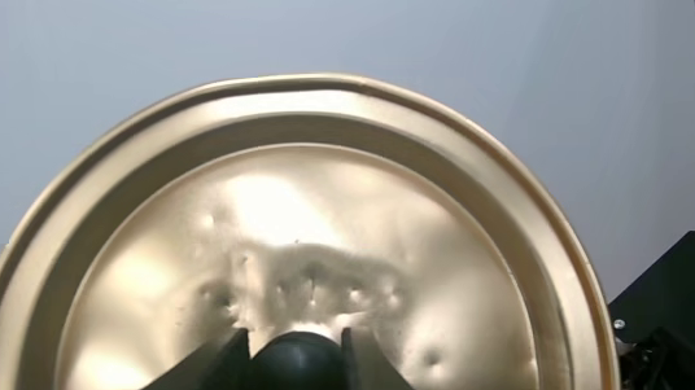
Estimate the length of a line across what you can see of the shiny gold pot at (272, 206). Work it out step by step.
Real size: about 16.4 cm
Edges: (4, 254), (605, 315)
Size in pixels = sqrt((605 - 4)^2 + (315 - 254)^2) = 604 px
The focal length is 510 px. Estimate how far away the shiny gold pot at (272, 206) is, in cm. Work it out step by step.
Distance from the camera = focal length * real size / size in pixels = 510 * 16.4 / 604 = 13.8 cm
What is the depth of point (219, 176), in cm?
15.1
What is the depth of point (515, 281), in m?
0.147
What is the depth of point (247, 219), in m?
0.148
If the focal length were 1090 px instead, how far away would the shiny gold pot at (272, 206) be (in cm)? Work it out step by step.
Distance from the camera = focal length * real size / size in pixels = 1090 * 16.4 / 604 = 29.6 cm
